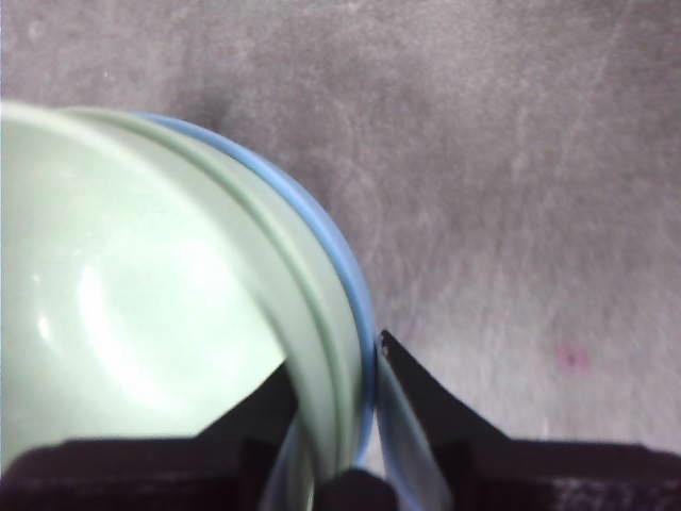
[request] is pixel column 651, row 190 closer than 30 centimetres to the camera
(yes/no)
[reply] yes
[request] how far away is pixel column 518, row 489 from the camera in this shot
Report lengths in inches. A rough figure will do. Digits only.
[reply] 2
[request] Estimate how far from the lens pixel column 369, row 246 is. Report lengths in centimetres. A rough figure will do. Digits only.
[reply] 19
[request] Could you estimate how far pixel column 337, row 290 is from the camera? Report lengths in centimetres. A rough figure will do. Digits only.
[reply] 12
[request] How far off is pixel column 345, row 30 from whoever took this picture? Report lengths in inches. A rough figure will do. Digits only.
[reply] 7
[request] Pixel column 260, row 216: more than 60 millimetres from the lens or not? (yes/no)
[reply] yes
